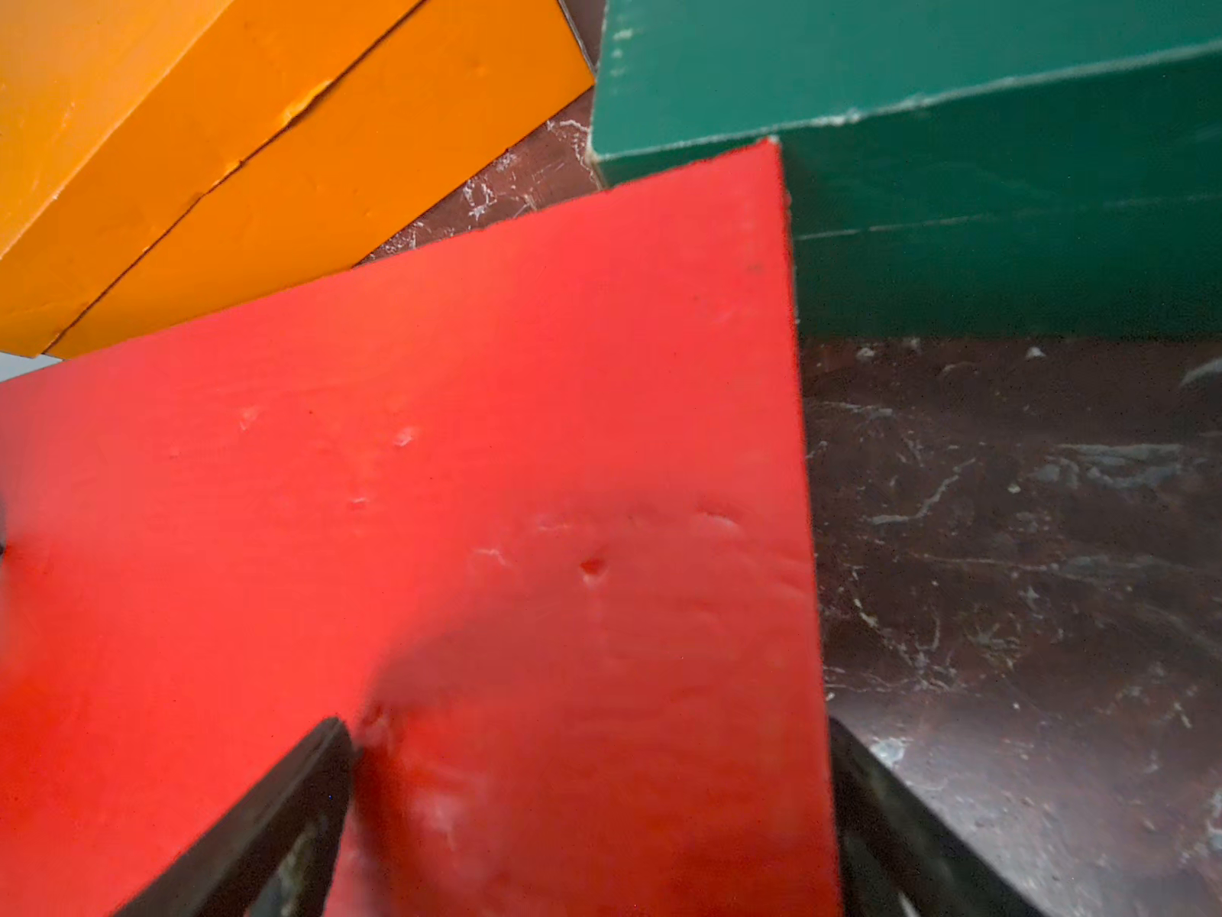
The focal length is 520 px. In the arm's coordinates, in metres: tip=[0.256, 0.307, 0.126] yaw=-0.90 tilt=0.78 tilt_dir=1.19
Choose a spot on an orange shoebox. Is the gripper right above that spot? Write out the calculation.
Orange shoebox: pixel (185, 154)
Where the gripper would land: (575, 744)
Error right in the image ≈ -0.189 m
Error up in the image ≈ 0.188 m
Image right, in the arm's axes = (cos(yaw), sin(yaw)) = (cos(-0.90), sin(-0.90)) = (0.622, -0.783)
Image up, in the arm's axes = (-sin(yaw), cos(yaw)) = (0.783, 0.622)
Move = error right · image right + error up · image up = -0.189 · (0.622, -0.783) + 0.188 · (0.783, 0.622) = (0.030, 0.265) m
New position = tip + move = (0.256, 0.307) + (0.030, 0.265) = (0.286, 0.572) m
Distance to move = √(0.030² + 0.265²) = 0.267 m
Lined up (within 0.02 m)? 0.267 ≥ 0.02, so no
